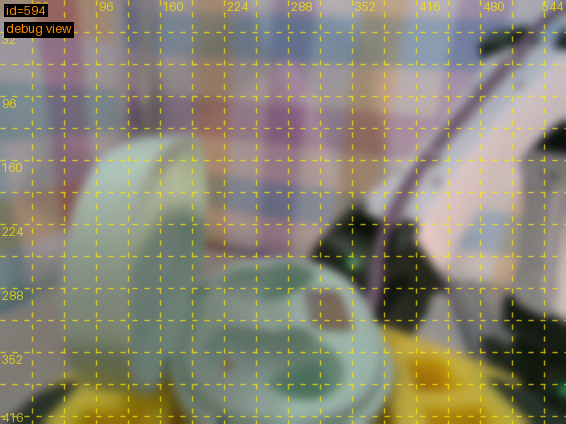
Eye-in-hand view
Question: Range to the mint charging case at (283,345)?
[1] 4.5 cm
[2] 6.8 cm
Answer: 2

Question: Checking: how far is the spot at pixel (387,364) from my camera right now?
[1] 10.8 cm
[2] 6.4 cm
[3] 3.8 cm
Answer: 2

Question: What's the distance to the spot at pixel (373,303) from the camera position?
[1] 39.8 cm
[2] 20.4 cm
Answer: 2

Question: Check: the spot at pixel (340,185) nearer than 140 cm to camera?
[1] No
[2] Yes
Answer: 2

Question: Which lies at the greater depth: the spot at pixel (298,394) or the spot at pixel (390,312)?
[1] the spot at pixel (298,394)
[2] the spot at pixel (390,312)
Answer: 2

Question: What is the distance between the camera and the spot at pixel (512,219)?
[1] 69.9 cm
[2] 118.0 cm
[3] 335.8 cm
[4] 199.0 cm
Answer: 1

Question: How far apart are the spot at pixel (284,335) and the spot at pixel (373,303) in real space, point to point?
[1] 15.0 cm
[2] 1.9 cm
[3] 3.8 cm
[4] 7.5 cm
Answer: 1

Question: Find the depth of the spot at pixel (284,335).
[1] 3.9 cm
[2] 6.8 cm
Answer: 2

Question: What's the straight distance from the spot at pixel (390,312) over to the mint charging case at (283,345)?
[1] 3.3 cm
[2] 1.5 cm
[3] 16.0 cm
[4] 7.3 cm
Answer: 3

